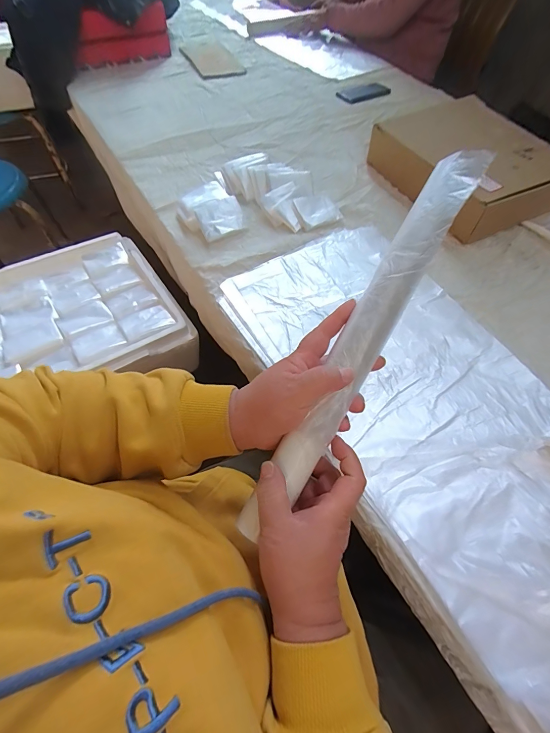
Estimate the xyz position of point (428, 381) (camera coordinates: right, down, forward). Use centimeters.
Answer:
(21.4, 2.1, 47.7)

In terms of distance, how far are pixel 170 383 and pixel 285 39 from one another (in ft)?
4.257

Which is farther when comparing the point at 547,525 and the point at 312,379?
the point at 547,525

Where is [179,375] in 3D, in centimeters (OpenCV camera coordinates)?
(-9.4, 0.9, 33.8)

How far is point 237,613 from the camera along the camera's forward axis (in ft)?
0.847

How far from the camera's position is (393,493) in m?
0.398

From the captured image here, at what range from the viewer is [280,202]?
25.09 inches

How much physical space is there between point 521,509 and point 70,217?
1.871 meters

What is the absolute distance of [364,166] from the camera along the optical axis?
29.15 inches

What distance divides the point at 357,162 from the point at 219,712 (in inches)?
34.13

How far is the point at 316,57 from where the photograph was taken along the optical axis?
1037 mm

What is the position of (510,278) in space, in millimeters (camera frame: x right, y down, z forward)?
(411, -153, 598)

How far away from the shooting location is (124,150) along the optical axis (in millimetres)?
750

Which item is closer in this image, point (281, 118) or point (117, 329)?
point (117, 329)

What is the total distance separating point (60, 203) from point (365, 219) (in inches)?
61.05

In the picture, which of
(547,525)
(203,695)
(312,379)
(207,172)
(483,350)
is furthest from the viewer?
(207,172)

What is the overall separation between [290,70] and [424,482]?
1156mm

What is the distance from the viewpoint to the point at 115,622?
0.184 m

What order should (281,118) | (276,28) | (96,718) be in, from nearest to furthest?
(96,718), (281,118), (276,28)

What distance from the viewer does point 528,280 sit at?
597 mm

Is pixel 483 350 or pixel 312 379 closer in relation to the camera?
pixel 312 379

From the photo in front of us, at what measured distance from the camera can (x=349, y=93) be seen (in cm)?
90.7

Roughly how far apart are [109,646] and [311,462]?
7.44 inches
